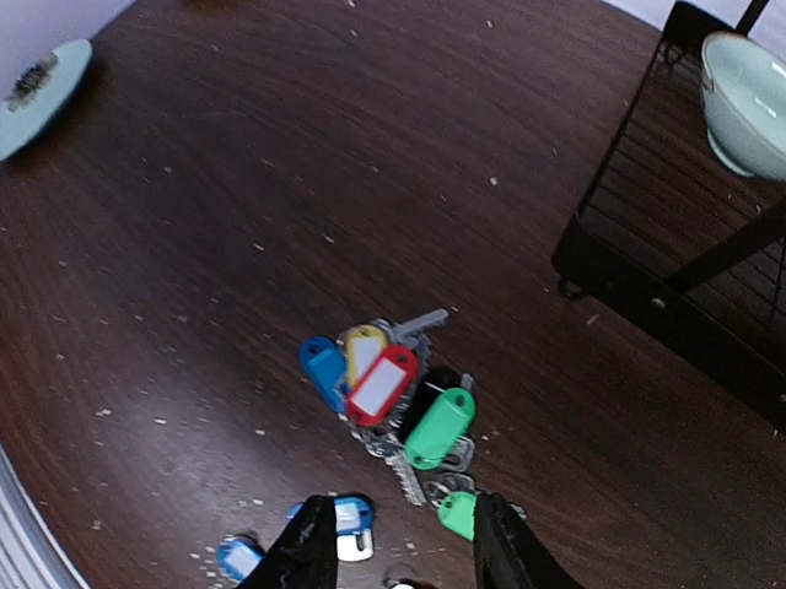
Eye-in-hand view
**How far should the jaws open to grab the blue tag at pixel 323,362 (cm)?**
2.2 centimeters

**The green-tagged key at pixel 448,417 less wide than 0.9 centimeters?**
no

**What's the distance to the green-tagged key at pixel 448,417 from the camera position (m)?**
0.211 meters

